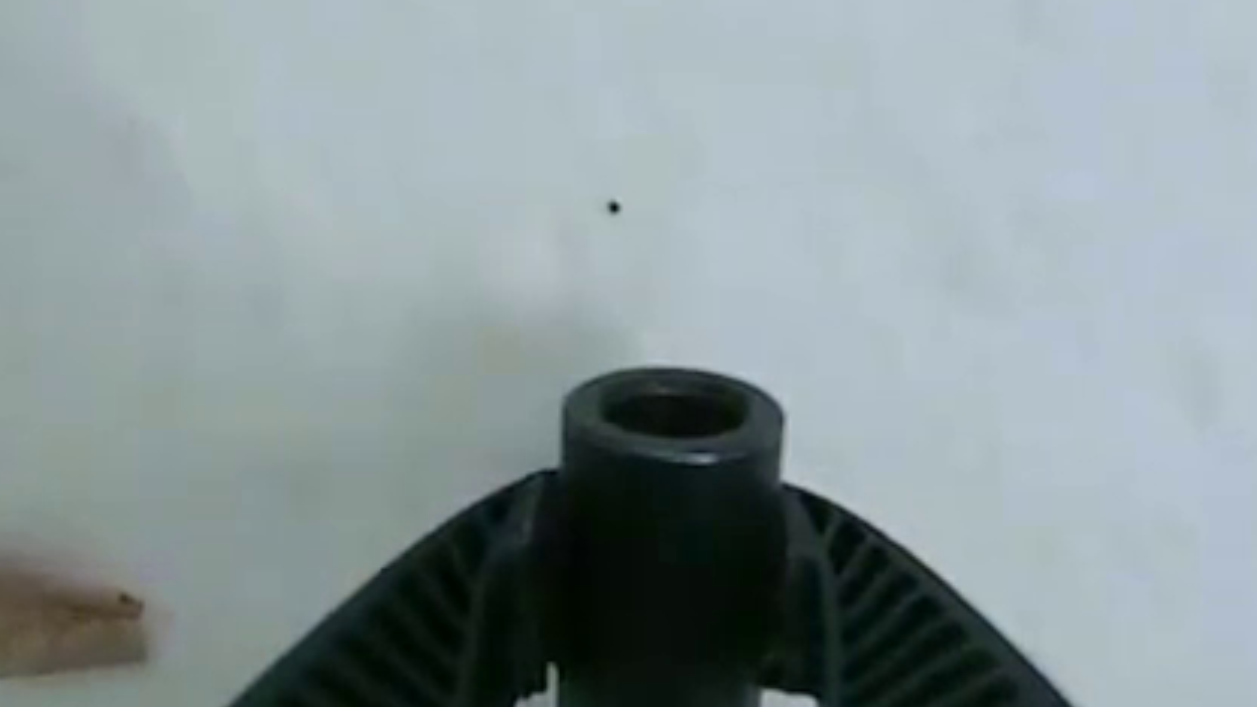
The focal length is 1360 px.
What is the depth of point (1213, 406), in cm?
16.5
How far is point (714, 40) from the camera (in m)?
0.154
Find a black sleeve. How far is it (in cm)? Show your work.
Position in the image: (663, 463)
Opposite edges: (548, 593), (784, 593)
Size in pixels = 784 - 548 = 236 px
True size ~ 2.2 cm
Depth = focal length * true size / size in pixels = 1360 * 2.2 / 236 = 12.7 cm
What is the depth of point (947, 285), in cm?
16.0
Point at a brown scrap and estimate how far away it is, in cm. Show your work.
Position in the image: (43, 611)
Opposite edges: (34, 566), (34, 678)
Size in pixels = 678 - 566 = 112 px
True size ~ 1.3 cm
Depth = focal length * true size / size in pixels = 1360 * 1.3 / 112 = 15.8 cm
